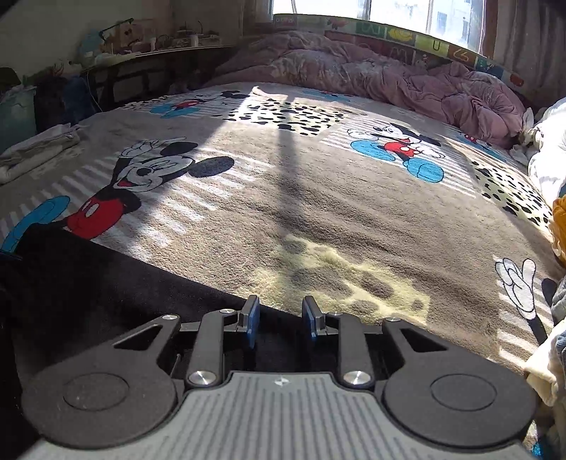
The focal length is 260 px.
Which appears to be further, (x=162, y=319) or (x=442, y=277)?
(x=442, y=277)

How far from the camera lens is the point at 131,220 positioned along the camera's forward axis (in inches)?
9.67

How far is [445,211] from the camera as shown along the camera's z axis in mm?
300

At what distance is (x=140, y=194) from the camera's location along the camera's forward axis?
286 mm

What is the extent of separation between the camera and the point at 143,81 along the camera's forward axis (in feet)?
5.11

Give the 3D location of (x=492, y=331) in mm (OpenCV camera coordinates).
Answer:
(190, 82, 166)

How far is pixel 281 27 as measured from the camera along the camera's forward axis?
121.3cm

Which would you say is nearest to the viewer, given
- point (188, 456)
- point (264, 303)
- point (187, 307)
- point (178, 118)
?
point (188, 456)

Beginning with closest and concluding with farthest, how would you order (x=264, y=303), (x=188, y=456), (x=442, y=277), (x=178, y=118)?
(x=188, y=456) < (x=264, y=303) < (x=442, y=277) < (x=178, y=118)

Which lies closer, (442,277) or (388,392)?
(388,392)

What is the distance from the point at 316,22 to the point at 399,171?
135.3cm

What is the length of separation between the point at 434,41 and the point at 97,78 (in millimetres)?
1794

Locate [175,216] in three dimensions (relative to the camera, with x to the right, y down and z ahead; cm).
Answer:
(-10.6, -2.4, 25.4)

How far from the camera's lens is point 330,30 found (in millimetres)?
1123

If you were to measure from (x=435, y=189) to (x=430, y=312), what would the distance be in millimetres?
244

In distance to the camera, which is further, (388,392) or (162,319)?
(162,319)

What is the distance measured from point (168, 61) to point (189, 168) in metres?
1.97

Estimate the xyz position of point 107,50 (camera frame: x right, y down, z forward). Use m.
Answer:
(-1.046, -1.148, 1.024)

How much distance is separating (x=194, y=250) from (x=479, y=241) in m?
0.32

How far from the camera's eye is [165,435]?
3.4 centimetres

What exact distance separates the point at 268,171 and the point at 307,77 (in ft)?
3.14

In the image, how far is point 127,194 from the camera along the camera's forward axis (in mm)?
285

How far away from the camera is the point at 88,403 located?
0.120 ft
